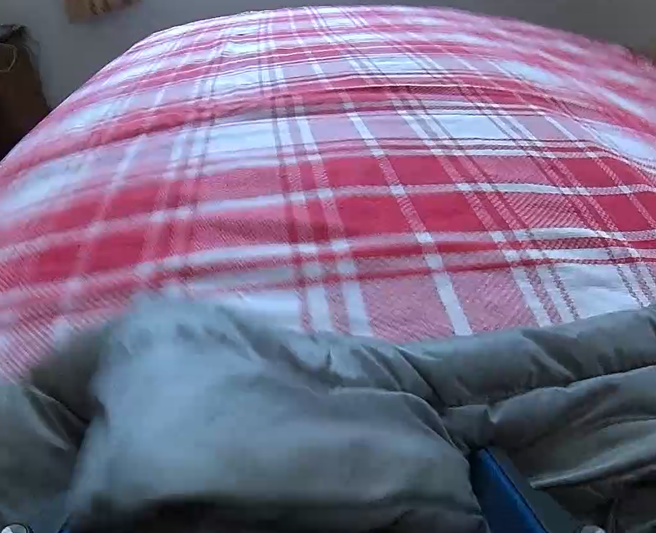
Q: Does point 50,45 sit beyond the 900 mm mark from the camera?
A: Yes
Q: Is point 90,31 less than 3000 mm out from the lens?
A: Yes
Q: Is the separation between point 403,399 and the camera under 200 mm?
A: Yes
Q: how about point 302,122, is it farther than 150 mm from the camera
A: Yes
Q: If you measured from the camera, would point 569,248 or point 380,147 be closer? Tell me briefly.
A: From the camera's viewpoint, the closer of point 569,248 and point 380,147 is point 569,248.
